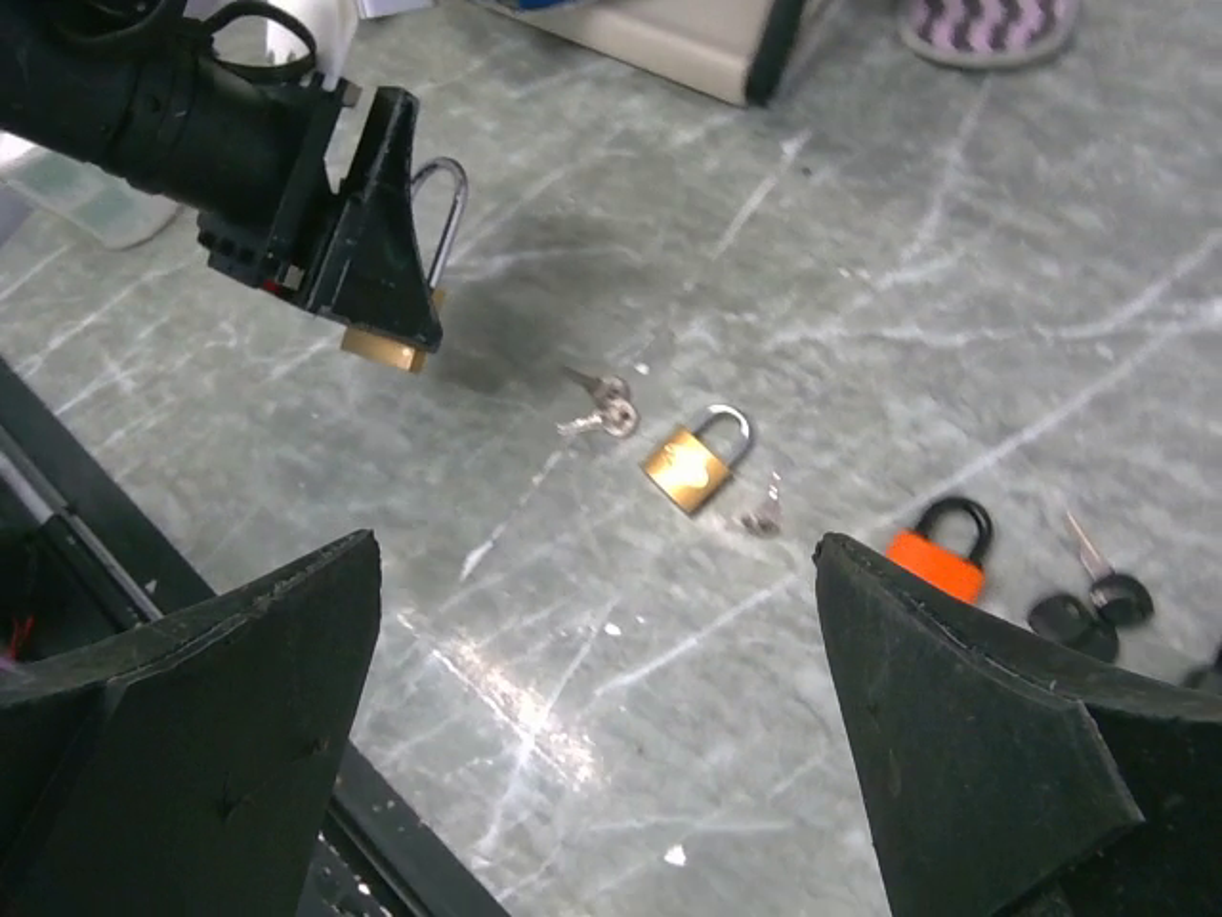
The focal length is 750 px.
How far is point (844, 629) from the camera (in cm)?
13.0
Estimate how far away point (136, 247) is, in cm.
55.3
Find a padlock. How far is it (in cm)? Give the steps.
Pixel: (690, 472)
Endpoints: (665, 491), (741, 415)
Apparent span = √((741 − 665)² + (491 − 415)²) = 107 px
True span ≈ 5.8 cm
Depth = focal length × true span ÷ apparent span = 750 × 5.8 ÷ 107 = 40.7 cm
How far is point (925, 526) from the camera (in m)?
0.35
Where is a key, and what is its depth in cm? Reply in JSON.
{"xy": [1121, 600], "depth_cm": 32.3}
